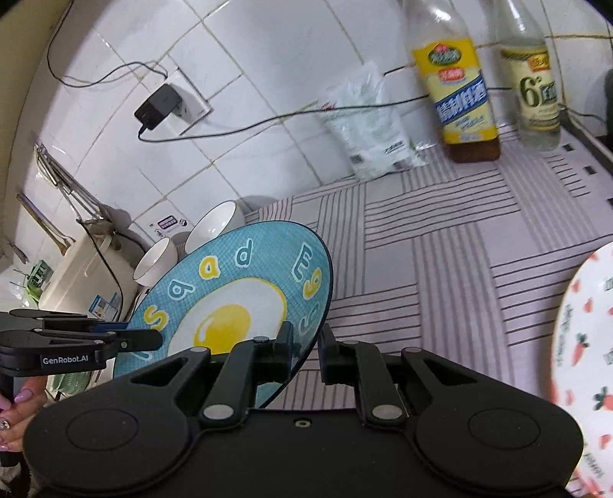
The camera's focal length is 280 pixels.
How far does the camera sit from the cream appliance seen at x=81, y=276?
49 cm
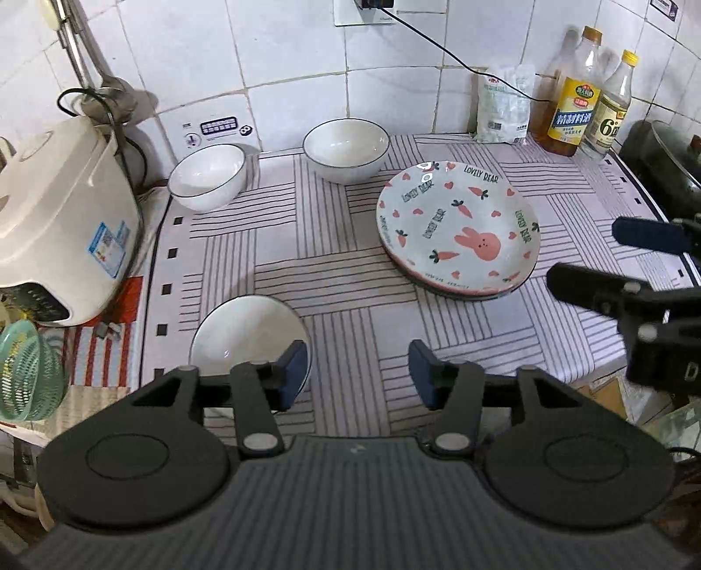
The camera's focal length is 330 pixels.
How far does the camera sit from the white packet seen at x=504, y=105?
44 cm
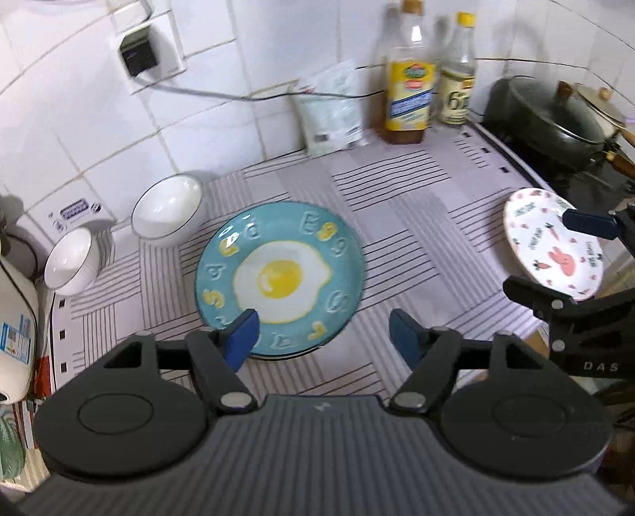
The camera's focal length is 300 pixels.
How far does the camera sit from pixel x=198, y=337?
9 cm
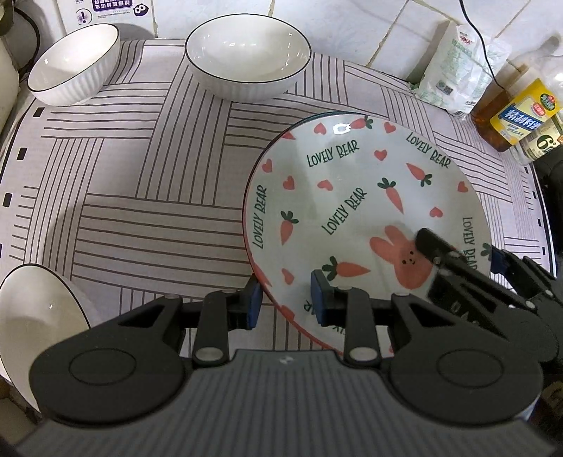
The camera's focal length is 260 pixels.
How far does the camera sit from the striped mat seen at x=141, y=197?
20 cm
